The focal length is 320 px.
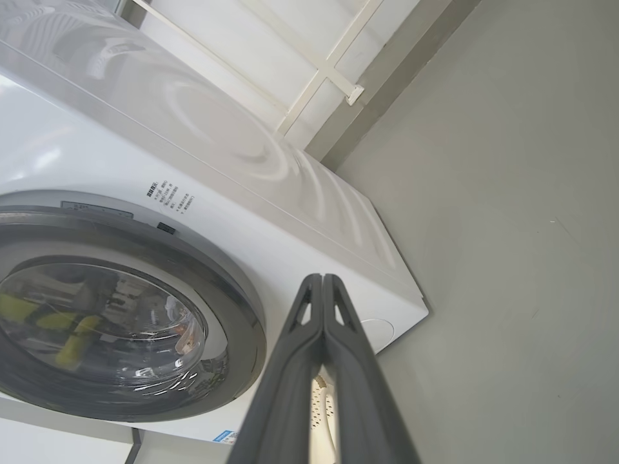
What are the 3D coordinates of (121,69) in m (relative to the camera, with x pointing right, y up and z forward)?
(-0.240, 0.209, 0.397)

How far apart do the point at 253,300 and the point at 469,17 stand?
0.963 meters

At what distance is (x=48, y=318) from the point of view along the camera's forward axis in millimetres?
454

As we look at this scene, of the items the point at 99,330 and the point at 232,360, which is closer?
the point at 232,360

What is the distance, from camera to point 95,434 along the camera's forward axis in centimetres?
121.6

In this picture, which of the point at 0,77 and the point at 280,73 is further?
the point at 280,73

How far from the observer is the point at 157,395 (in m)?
0.523

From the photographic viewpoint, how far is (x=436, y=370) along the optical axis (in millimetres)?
471

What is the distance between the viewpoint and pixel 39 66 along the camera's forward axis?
292mm

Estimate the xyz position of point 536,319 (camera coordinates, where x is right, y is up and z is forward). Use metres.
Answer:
(0.289, -0.111, 0.391)

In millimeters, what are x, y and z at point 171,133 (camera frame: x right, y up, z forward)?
(-159, 113, 362)

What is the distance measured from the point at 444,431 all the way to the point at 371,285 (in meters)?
0.221

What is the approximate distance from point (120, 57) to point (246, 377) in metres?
0.482

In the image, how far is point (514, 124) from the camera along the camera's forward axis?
55.9 cm

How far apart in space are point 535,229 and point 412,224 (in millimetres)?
238

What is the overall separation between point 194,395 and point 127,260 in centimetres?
29.8

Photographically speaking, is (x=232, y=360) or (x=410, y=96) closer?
(x=232, y=360)

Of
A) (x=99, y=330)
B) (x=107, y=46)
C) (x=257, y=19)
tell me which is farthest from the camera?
(x=257, y=19)

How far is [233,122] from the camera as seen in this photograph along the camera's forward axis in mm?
521

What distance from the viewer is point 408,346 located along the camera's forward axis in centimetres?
53.0

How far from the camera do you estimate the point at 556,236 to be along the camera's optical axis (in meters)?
0.415

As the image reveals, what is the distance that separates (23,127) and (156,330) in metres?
0.390

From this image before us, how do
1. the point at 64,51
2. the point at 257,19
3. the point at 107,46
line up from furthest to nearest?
the point at 257,19 → the point at 107,46 → the point at 64,51
